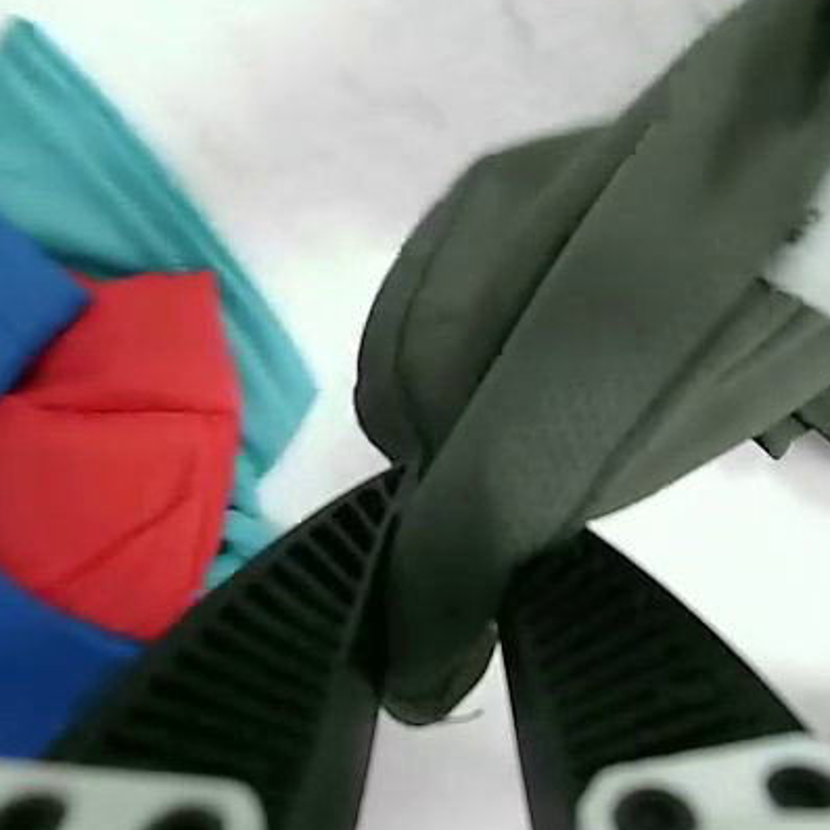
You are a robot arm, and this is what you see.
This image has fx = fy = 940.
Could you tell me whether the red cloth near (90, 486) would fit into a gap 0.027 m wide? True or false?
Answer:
false
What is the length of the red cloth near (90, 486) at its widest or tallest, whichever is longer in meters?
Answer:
Around 0.08 m, longest side.
